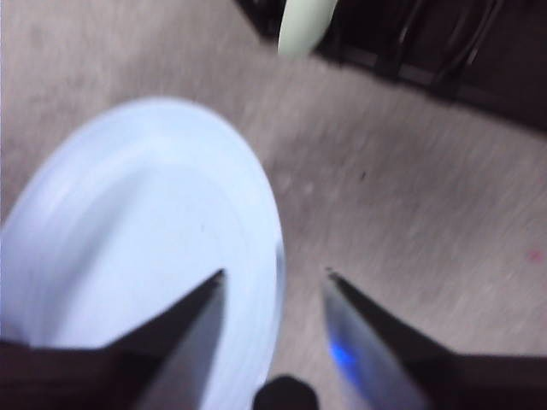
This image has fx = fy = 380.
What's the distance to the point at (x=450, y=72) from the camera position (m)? It's 0.342 m away.
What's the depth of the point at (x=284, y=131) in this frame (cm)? 40.9 cm or so.
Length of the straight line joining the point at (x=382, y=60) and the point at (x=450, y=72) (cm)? That's roughly 6.1 cm.
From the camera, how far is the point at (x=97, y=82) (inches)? Close to 19.6 in.
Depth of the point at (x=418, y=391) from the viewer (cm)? Approximately 6.8 cm.
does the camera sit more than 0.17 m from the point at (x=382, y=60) Yes.
